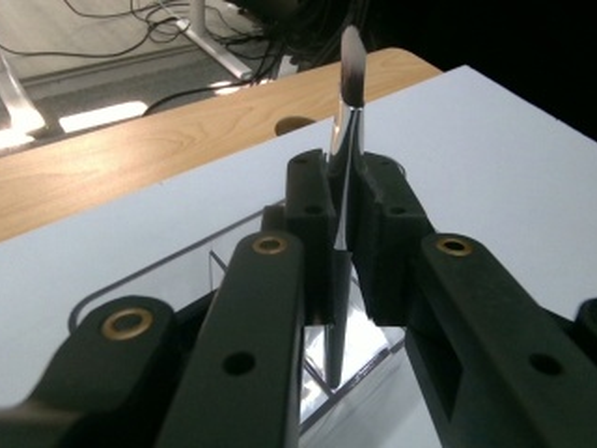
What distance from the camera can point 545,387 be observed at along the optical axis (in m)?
0.048

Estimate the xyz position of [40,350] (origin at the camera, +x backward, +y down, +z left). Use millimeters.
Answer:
(-197, 60, 123)

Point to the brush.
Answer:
[347,120]

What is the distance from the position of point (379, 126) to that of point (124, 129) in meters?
0.222

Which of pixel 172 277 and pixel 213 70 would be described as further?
pixel 213 70

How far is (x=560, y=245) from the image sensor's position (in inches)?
11.62

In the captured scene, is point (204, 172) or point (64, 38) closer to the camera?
point (204, 172)

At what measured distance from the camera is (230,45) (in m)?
1.839

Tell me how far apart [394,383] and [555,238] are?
0.188 metres

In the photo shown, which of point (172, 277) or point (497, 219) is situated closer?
point (172, 277)

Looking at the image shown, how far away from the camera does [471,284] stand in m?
0.067

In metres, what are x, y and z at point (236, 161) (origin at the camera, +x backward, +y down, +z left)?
(-0.308, -0.047, 0.047)

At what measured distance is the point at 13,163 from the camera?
300 millimetres

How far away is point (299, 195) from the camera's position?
0.311ft

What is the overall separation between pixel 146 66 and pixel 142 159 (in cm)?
147.9

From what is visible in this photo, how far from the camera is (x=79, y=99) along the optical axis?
1.400 meters

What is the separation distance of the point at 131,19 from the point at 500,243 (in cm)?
203.4

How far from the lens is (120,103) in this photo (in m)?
1.421
